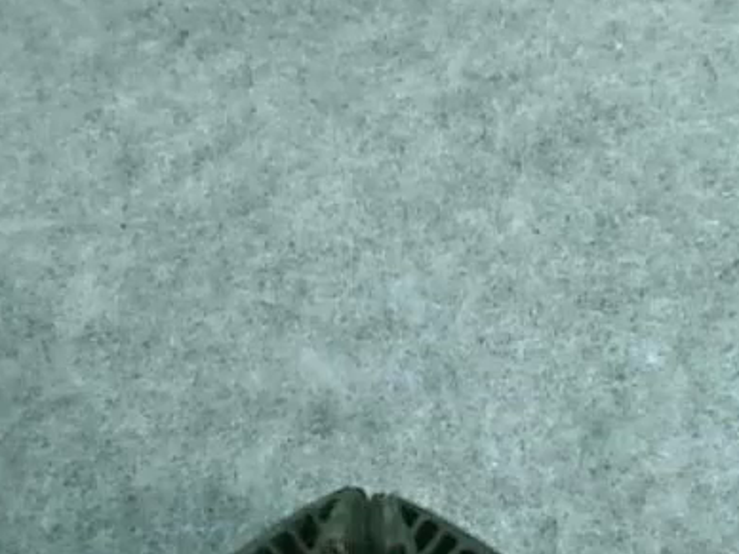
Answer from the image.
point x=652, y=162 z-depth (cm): 20.0
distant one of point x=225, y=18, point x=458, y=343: point x=225, y=18
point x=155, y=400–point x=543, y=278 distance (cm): 8.8
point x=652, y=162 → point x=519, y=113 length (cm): 3.4
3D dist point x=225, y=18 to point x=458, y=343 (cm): 10.9
